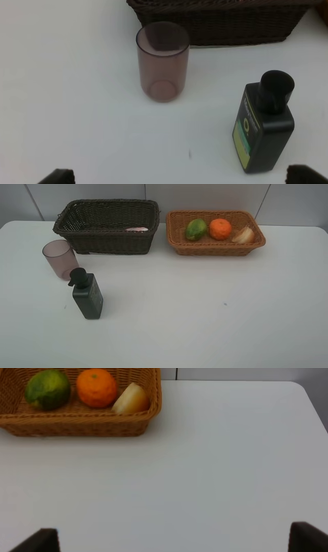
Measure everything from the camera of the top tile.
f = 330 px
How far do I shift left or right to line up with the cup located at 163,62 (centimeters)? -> left 1.1 centimeters
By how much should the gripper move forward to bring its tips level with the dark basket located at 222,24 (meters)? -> 0.402 meters
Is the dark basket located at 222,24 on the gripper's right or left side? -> right
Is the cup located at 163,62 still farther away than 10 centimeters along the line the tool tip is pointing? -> yes
